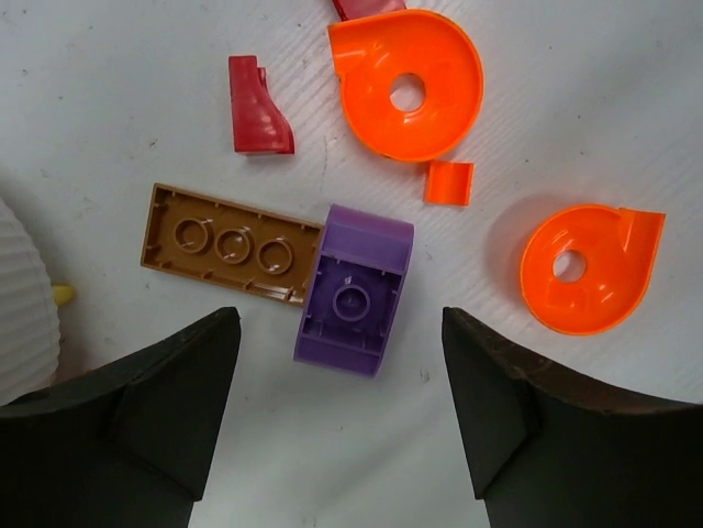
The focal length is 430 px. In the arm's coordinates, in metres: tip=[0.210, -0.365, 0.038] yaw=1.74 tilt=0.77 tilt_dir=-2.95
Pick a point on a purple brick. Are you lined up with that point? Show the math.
Purple brick: pixel (363, 263)
Where the gripper would land if it went straight down: (338, 313)
Error right in the picture ≈ 0.009 m
Error up in the picture ≈ 0.019 m
Picture right, in the arm's axes = (cos(yaw), sin(yaw)) = (cos(1.74), sin(1.74)) = (-0.168, 0.986)
Picture up, in the arm's axes = (-sin(yaw), cos(yaw)) = (-0.986, -0.168)
Move = error right × picture right + error up × picture up = 0.009 × (-0.168, 0.986) + 0.019 × (-0.986, -0.168) = (-0.020, 0.006) m
New position = tip + move = (0.210, -0.365) + (-0.020, 0.006) = (0.190, -0.359) m
Distance to move = √((-0.020)² + 0.006²) = 0.021 m
Lined up (within 0.02 m)? 0.021 ≥ 0.02, so no
